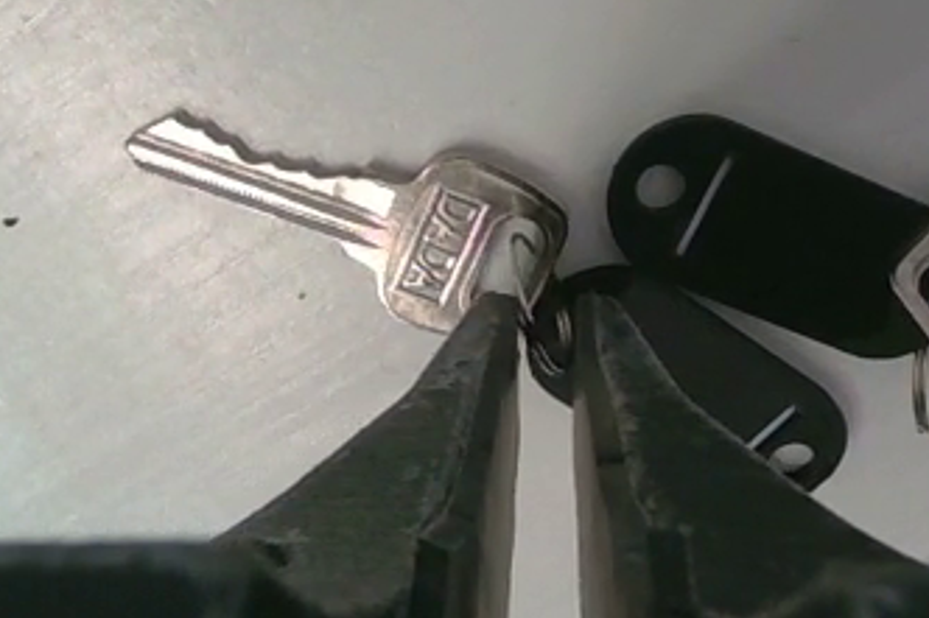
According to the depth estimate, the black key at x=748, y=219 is 14.6 centimeters from the camera.
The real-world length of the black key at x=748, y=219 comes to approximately 3.7 centimeters.
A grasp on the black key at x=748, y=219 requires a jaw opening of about 2.1 centimeters.
